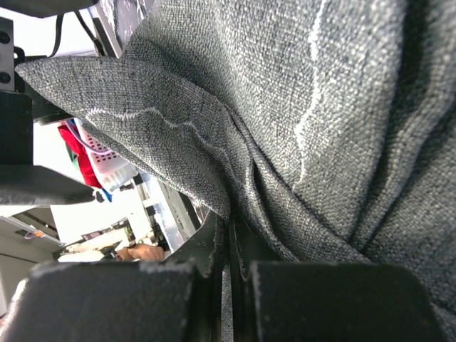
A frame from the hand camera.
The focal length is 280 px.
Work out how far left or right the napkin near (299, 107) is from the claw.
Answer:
2.1 centimetres to the right
